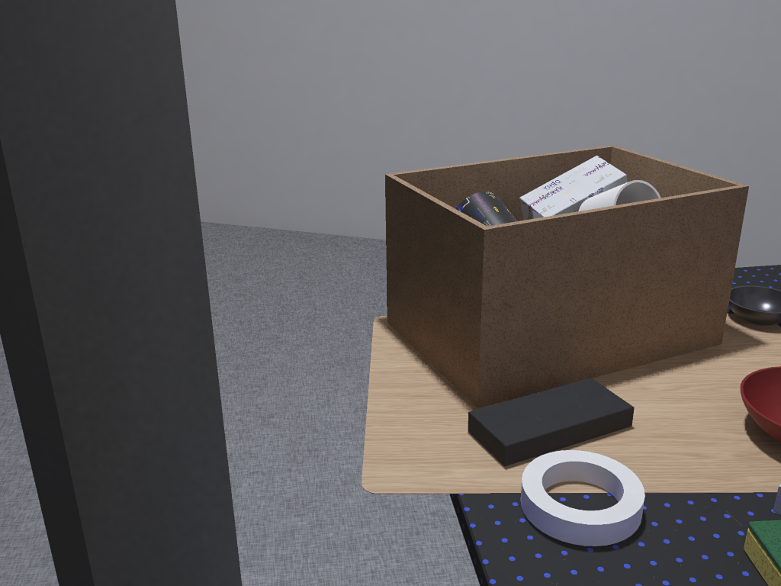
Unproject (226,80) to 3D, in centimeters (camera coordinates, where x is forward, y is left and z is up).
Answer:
(413.2, 86.7, 112.6)

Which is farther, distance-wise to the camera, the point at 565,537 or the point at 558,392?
the point at 558,392

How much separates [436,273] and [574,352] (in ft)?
0.63

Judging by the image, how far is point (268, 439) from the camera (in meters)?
2.46

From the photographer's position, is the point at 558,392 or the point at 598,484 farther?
the point at 558,392

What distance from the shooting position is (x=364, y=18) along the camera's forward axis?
3775mm

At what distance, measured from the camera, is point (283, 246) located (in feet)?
13.52

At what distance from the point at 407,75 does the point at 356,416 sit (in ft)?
6.34

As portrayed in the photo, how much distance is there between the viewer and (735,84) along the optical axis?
11.060 feet

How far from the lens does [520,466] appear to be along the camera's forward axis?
0.81 meters

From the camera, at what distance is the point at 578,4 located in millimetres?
3449

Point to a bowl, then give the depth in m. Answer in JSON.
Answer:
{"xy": [756, 302], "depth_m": 1.153}

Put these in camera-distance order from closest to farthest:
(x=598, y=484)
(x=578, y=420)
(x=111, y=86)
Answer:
(x=111, y=86)
(x=598, y=484)
(x=578, y=420)

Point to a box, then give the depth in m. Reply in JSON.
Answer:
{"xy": [549, 420], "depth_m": 0.840}

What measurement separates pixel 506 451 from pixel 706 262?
1.286 feet

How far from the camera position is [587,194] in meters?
1.05

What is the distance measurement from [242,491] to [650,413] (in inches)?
61.65

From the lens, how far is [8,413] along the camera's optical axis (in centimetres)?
262.1

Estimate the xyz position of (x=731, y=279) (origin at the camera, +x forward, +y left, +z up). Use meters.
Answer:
(1.017, -0.444, 0.017)
